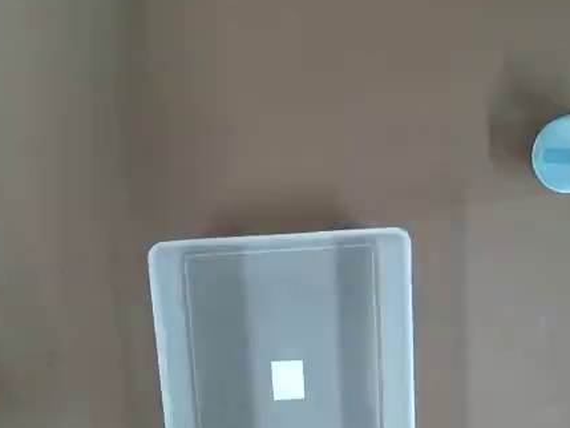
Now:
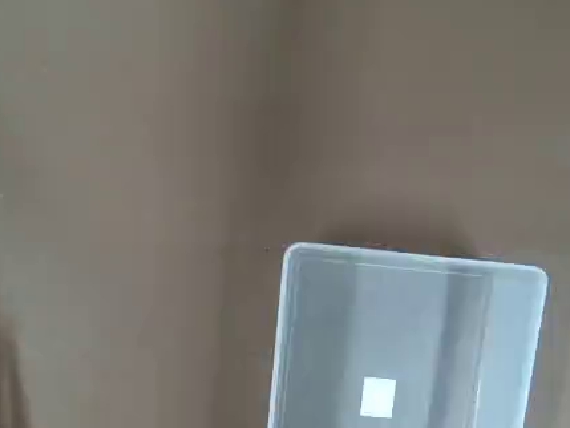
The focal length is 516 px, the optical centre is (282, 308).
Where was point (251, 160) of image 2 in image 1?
[120, 168]
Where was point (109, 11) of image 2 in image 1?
out of view
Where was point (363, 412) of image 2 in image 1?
[276, 397]
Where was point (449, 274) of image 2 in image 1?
[335, 248]
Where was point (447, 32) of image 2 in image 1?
[287, 11]
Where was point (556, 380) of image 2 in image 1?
[458, 334]
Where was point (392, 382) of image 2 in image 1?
[299, 362]
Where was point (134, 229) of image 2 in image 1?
[19, 255]
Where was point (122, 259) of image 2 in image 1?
[13, 287]
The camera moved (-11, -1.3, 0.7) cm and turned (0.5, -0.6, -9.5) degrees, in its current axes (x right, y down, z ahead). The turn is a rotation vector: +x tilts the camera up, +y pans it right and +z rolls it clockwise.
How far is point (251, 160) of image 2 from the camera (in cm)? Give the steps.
Match in image 1: (120, 168)
Lens distortion: small
With the camera's turn undone = (120, 168) rotated by (-0.5, 0.6, 9.5) degrees = (151, 149)
Parallax in x = 151 - 251 = -100 px
Pixels from centre = 151 - 282 = -131 px
Depth = (focal length * move right - pixels from centre * move ahead) / parallax = (516 * (-11) - (-131) * 0.7) / (-100) = (-5676 - (-91.7)) / (-100) = -5584.3 / (-100) = 55.8 cm
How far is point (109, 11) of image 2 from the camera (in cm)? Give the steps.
Match in image 1: out of view, so can't triangulate
Depth ≈ 53.1 cm
